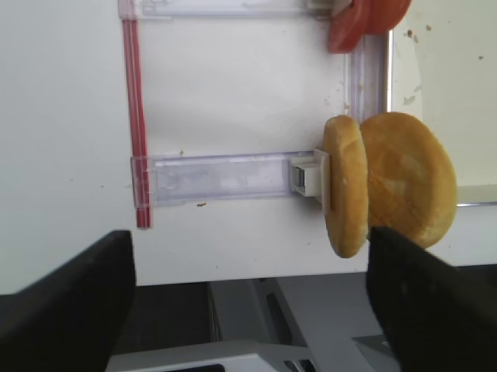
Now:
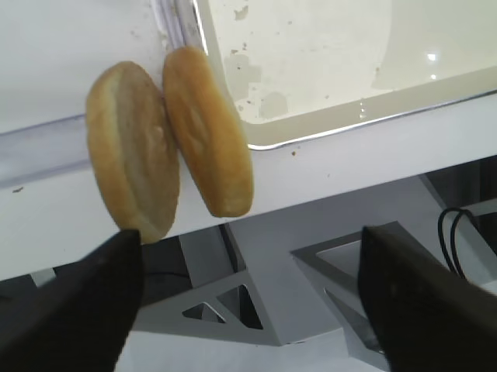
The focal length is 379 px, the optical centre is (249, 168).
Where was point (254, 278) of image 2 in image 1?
[316, 357]
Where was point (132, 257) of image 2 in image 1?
on the gripper
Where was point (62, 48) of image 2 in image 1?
[274, 102]
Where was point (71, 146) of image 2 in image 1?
[254, 177]
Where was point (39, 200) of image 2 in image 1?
[213, 217]
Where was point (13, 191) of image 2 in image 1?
[197, 205]
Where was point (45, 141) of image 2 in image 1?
[236, 169]
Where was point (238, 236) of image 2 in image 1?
[296, 313]
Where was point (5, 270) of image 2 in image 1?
[161, 277]
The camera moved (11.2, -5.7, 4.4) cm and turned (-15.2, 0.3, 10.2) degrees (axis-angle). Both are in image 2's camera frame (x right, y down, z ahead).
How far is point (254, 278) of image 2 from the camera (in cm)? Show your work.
Same point in image 1: (316, 357)
Lens distortion: small
Corrected for the turn = (316, 357) rotated by (15.2, -0.3, -10.2) degrees = (330, 231)
Disparity in x = 330 − 254 = 76 px
Pixels from centre = 330 − 249 = 81 px
Depth = (focal length × move right − pixels from centre × move ahead) ÷ disparity = (379 × 11.2 − 81 × 4.4) ÷ 76 = (4244.8 − 356.4) ÷ 76 = 3888.4 ÷ 76 = 51.2 cm
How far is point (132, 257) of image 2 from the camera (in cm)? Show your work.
Same point in image 1: it moves with the camera, so can't triangulate
Estimated depth ≈ 10.9 cm
